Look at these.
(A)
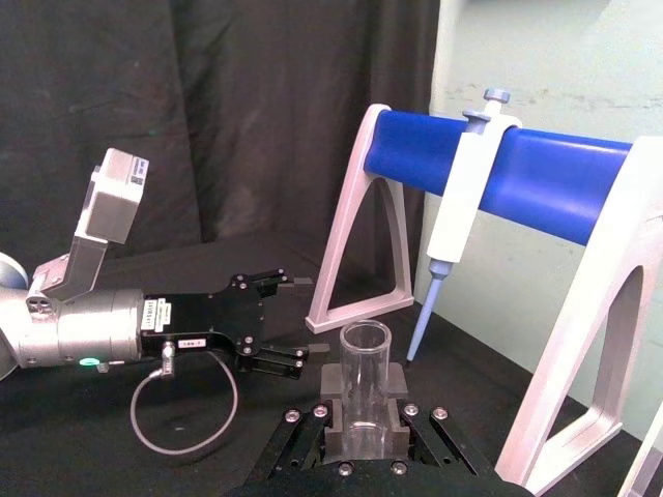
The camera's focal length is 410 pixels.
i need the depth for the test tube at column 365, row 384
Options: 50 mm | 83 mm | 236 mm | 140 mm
140 mm
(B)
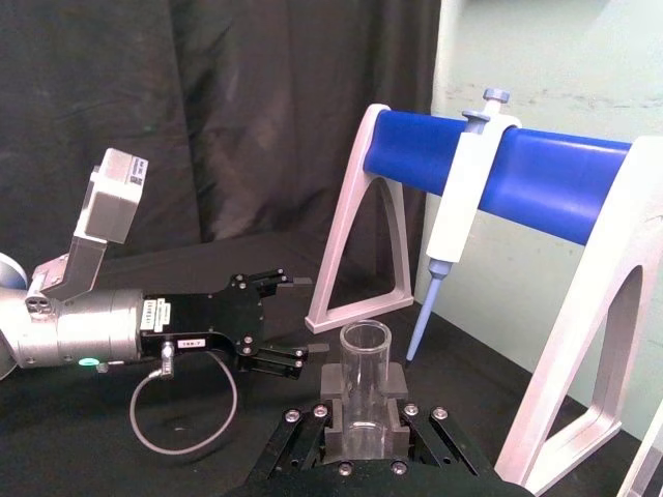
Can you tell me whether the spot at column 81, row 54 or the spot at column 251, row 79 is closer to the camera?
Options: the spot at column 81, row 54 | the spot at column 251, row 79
the spot at column 81, row 54
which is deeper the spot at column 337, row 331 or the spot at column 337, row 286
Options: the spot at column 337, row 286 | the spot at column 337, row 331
the spot at column 337, row 286
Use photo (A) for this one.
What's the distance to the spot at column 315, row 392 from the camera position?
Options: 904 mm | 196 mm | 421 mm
421 mm
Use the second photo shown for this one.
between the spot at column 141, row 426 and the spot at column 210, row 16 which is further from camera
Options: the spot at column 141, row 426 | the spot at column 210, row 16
the spot at column 210, row 16
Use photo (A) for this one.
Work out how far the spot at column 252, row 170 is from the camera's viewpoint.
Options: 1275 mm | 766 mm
766 mm
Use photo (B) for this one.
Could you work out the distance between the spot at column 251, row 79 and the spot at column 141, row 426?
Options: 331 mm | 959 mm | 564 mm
564 mm
